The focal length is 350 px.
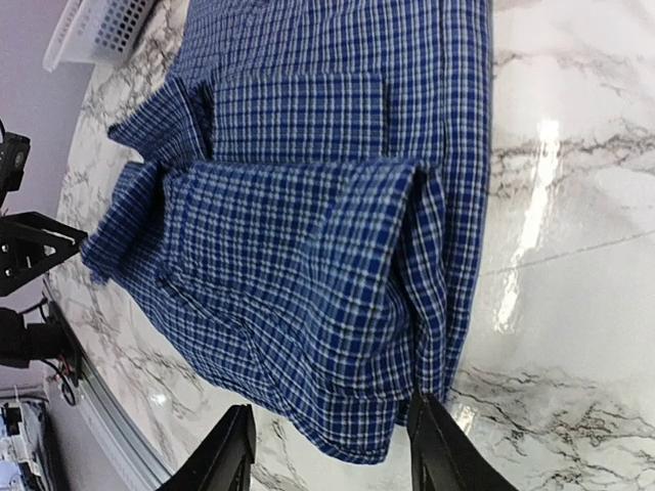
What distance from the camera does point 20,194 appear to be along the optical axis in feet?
1.654

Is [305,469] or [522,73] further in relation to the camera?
[305,469]

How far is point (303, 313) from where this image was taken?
14.5 centimetres

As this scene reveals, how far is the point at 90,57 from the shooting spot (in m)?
0.349

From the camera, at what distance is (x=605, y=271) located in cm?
10.9

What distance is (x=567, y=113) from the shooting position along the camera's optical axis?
0.120 meters

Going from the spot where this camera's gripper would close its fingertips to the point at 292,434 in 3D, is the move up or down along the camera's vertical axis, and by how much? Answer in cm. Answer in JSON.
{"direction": "down", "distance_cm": 6.2}

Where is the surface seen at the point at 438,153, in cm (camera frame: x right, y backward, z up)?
(5.1, -14.1, 3.8)

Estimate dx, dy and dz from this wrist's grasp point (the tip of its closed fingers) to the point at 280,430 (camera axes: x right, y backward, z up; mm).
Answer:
(-25, -102, -63)

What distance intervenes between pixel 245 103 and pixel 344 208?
3.89 inches

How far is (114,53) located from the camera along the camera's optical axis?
37.3 centimetres

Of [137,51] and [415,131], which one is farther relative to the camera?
[137,51]

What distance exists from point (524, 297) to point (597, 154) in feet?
0.226

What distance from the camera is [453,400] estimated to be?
14.0 cm

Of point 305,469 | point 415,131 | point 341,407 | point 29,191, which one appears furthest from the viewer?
point 29,191

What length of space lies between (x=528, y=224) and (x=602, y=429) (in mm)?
96

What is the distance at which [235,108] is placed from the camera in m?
0.186

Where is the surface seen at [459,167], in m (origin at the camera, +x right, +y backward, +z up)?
(0.058, -0.137, 0.032)

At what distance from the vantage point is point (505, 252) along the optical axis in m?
0.135

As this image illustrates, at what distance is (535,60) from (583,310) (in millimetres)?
114

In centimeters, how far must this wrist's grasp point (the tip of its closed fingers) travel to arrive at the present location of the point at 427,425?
3.2

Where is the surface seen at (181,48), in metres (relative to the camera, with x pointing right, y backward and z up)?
(-0.124, -0.270, 0.176)

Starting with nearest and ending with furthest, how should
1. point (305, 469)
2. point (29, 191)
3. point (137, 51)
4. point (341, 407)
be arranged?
point (341, 407) → point (305, 469) → point (137, 51) → point (29, 191)

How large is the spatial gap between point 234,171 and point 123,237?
117 millimetres

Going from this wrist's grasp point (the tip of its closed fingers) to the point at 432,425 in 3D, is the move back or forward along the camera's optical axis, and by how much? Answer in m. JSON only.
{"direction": "back", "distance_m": 0.018}

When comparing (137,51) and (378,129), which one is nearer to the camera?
(378,129)

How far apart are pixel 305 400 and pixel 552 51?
193 mm
